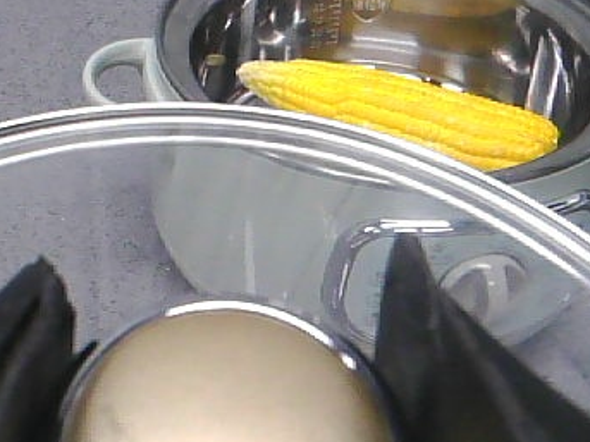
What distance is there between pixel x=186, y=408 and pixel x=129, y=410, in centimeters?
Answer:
~0.6 cm
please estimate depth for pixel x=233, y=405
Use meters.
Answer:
It's roughly 0.098 m from the lens.
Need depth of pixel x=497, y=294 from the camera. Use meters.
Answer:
Roughly 0.329 m.
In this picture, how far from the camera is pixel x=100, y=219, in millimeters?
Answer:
489 mm or so.
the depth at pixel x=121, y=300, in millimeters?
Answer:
446 mm from the camera.
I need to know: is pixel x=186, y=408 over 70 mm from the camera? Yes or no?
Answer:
yes
